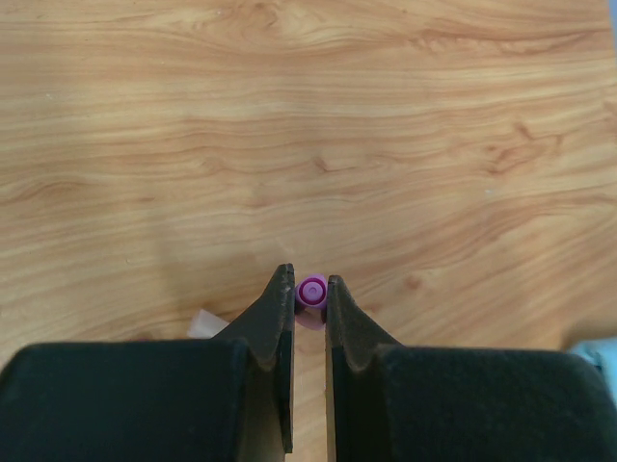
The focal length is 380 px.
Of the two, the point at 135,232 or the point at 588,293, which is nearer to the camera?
the point at 135,232

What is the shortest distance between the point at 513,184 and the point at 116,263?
0.240m

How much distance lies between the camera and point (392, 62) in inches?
8.34

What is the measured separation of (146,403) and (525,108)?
29.9 cm

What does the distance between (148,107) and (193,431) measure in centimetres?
15.5

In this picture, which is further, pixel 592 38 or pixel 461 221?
pixel 592 38

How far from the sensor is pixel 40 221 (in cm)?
13.8

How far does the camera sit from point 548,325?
259 mm

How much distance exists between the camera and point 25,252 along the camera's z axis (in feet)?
0.444

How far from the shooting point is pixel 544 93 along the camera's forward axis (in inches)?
10.64

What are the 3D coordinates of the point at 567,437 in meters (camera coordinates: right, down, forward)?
(0.020, 0.016, 0.030)

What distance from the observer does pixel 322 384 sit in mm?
184

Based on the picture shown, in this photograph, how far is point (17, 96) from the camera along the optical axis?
137 millimetres

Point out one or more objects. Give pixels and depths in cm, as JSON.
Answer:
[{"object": "purple pen cap", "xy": [312, 291], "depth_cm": 12.8}]

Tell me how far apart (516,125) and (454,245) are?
0.102m

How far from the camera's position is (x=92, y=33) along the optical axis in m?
0.148

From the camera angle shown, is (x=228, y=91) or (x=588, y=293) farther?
(x=588, y=293)

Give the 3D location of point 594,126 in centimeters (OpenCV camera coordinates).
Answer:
(22.3, -8.6, 29.6)
